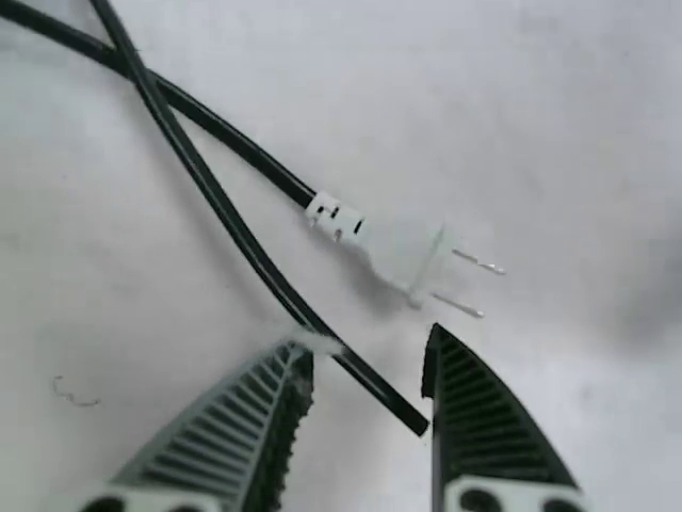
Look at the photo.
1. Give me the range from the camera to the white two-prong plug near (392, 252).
The white two-prong plug near (392, 252) sits about 141 millimeters away.
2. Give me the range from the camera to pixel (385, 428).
Pixel (385, 428) sits about 161 millimeters away.
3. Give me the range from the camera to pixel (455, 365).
Pixel (455, 365) sits about 113 millimeters away.
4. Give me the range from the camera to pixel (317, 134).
Pixel (317, 134) sits about 138 millimeters away.
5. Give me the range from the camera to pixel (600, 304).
Pixel (600, 304) sits about 156 millimeters away.
